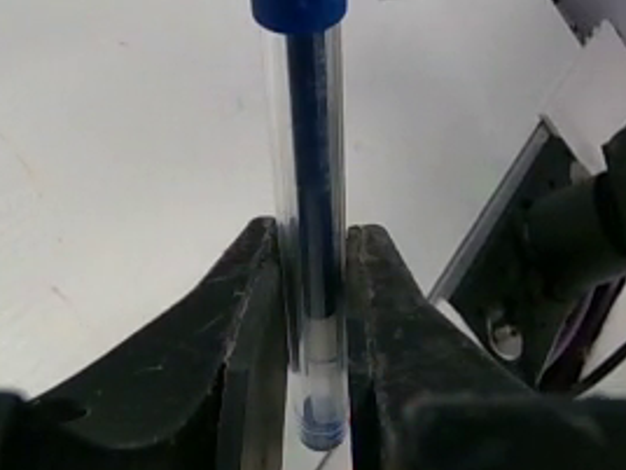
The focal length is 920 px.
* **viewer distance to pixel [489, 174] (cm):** 57.2
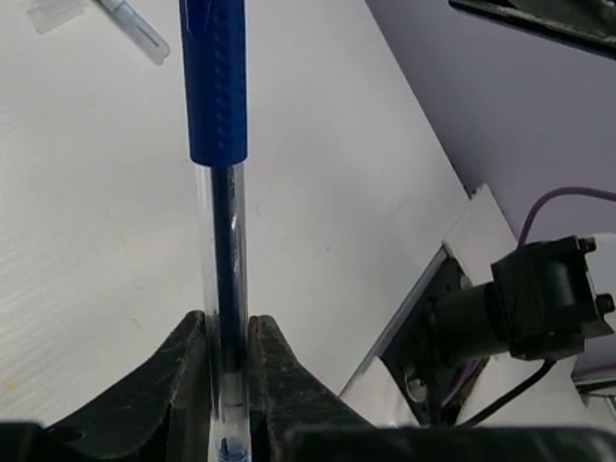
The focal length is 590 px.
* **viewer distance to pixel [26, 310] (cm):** 25.8
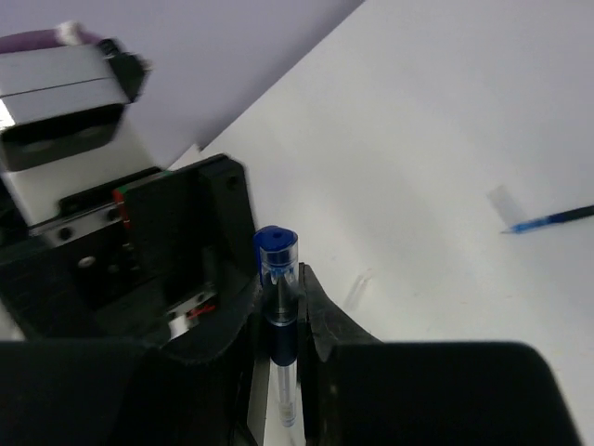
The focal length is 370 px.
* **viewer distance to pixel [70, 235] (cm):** 15.7
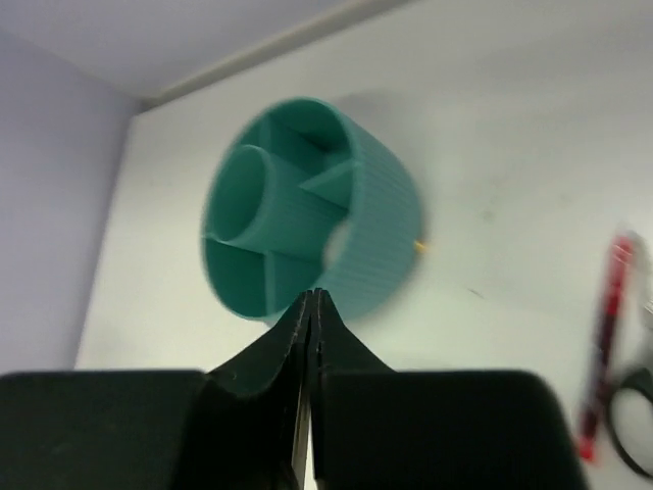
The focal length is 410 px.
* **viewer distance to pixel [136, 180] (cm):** 66.6
